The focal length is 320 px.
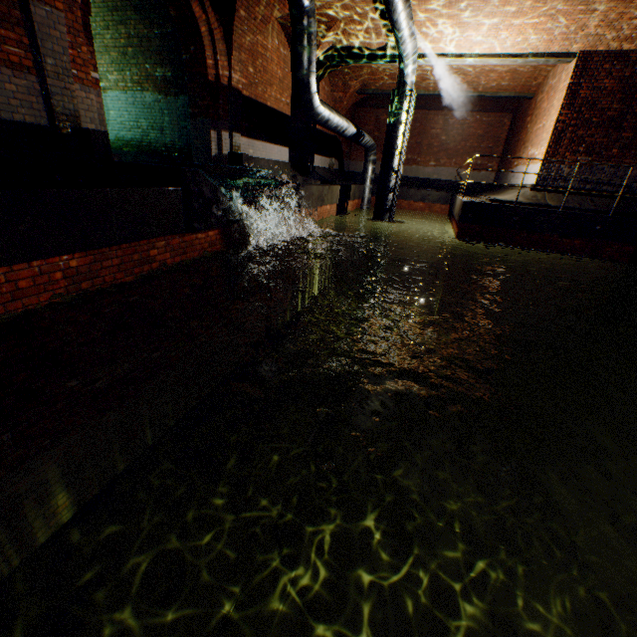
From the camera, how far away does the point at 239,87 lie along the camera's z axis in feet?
29.5

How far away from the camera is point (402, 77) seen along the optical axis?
1128 centimetres

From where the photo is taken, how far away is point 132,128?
10211mm

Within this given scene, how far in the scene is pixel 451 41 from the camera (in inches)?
400

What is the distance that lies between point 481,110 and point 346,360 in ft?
59.0

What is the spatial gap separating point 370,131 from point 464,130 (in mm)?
5753

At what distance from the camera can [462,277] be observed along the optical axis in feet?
36.2

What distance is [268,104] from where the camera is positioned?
11.0 meters

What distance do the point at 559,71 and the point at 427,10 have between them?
19.3 ft

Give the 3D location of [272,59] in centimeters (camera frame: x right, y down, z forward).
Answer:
(-154, -865, 1062)

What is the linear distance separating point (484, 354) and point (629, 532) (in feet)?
19.1

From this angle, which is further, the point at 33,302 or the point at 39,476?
the point at 39,476

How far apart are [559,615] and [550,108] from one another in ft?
46.7

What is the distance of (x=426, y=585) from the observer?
500 cm

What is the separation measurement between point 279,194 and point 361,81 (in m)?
11.5

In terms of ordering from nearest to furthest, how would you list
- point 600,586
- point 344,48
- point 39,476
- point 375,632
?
point 39,476 → point 375,632 → point 600,586 → point 344,48

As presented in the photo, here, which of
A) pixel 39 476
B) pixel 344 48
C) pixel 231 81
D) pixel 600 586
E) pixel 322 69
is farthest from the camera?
pixel 322 69

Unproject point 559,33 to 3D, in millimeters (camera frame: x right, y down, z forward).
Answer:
(6933, -8191, 9148)

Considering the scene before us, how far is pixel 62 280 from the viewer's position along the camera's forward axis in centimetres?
367

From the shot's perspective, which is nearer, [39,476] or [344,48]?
[39,476]

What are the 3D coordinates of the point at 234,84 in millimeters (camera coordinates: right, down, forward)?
(-2317, -6457, 8773)

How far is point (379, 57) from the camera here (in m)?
11.4

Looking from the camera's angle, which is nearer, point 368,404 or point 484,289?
point 368,404
